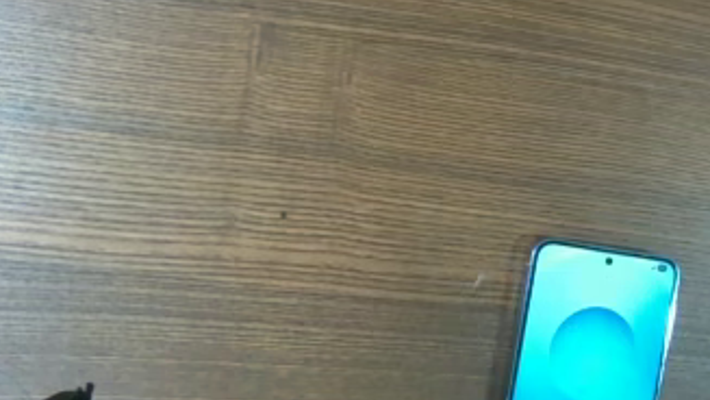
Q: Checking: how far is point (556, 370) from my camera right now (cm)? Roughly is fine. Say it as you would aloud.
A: thirty centimetres
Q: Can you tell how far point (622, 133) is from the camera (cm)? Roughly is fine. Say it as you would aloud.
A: thirty centimetres
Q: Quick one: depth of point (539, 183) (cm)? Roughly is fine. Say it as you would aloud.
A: thirty centimetres
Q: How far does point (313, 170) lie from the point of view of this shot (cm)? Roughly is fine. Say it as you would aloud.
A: twenty-nine centimetres
